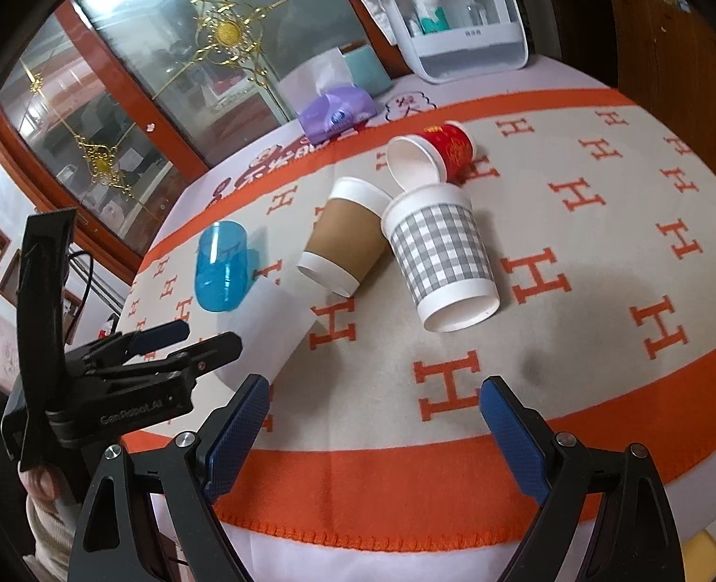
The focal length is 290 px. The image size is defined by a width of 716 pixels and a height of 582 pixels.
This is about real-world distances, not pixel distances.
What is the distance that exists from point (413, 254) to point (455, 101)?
383mm

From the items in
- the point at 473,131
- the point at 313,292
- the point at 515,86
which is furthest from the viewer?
the point at 515,86

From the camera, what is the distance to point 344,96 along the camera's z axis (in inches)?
16.91

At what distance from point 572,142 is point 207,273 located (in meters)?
0.457

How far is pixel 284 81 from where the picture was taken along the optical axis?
386mm

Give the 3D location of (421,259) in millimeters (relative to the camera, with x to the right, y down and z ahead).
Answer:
(39, -20, 174)

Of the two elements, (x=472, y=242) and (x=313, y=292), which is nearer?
(x=472, y=242)

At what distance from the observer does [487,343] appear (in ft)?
0.602

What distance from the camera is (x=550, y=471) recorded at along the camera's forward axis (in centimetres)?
5.6

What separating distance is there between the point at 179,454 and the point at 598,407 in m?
0.216

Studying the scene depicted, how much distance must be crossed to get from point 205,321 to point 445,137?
0.351 metres

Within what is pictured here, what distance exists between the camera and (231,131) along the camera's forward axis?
0.711 meters

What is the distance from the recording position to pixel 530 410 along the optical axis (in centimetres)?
7.9

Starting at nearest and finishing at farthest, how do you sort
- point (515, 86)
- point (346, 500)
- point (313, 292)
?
1. point (346, 500)
2. point (313, 292)
3. point (515, 86)

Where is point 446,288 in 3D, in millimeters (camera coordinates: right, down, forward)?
(51, -2, 159)

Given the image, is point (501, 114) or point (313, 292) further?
point (501, 114)

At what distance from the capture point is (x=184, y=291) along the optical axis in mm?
409

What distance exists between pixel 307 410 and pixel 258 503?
0.325 ft

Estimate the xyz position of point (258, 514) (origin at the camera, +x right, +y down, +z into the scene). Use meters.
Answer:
(-0.088, 0.185, 0.178)

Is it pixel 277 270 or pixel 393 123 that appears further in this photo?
pixel 393 123

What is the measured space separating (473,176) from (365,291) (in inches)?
6.72

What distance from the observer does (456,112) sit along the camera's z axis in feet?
1.196

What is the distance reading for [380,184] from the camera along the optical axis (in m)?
0.329
